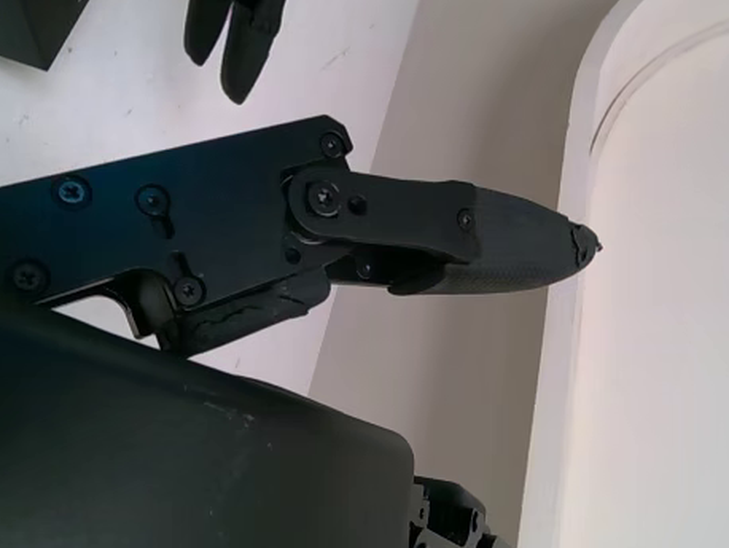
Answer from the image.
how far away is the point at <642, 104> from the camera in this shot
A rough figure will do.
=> approx. 949mm
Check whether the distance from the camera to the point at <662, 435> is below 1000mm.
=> yes
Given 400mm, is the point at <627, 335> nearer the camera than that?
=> no
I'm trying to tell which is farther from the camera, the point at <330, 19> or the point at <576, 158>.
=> the point at <576, 158>
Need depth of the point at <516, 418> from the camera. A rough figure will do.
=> approx. 773mm
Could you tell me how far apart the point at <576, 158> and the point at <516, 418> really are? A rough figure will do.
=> approx. 343mm
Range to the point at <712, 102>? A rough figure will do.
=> approx. 907mm
